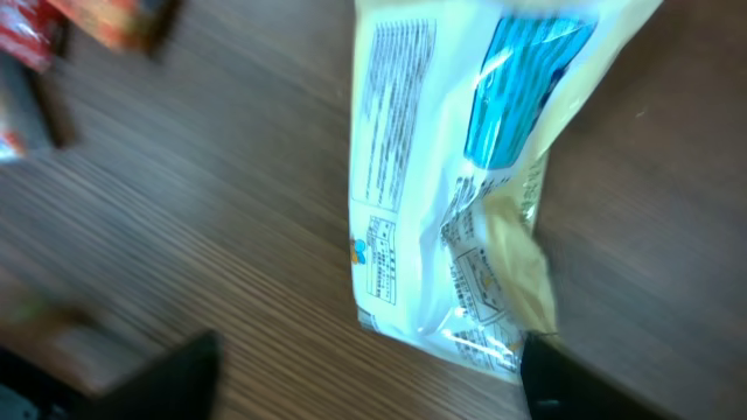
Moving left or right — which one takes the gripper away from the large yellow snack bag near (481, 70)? Left
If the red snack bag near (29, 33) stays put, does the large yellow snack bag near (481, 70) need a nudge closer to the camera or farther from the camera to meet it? Farther
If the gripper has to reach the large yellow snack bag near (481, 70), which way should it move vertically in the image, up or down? Up
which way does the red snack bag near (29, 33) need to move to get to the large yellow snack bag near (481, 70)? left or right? Right
